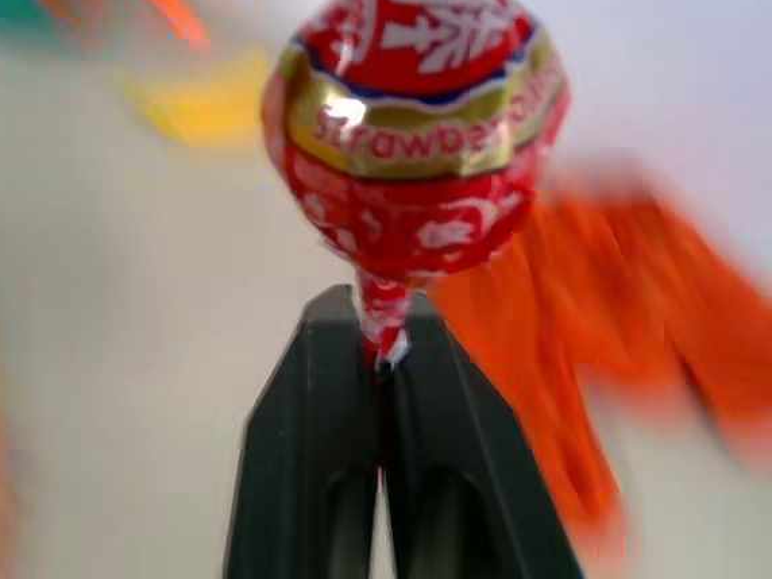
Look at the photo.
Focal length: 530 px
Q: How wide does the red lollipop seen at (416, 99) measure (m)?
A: 0.036 m
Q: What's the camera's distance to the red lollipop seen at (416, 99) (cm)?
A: 5.7 cm
